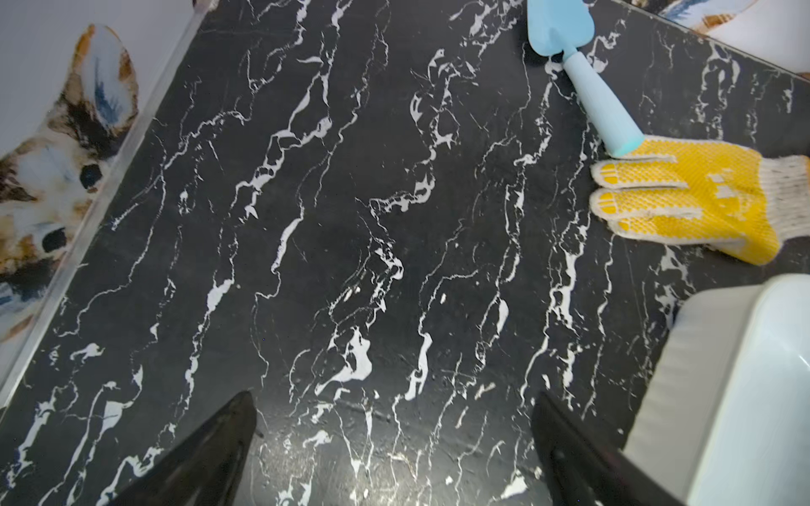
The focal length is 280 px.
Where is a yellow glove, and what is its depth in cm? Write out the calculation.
Pixel: (684, 192)
Edges: (693, 243), (711, 140)
Size in pixels = sqrt((711 - 693)^2 + (243 - 140)^2) = 105 px
Real size: about 10.4 cm
Depth = focal length * real size / size in pixels = 280 * 10.4 / 105 = 27.7 cm
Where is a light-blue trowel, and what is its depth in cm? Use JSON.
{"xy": [561, 22], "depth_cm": 27.4}
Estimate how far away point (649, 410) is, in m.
0.239
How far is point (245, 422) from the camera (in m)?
0.090
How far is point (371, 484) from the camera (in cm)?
22.1
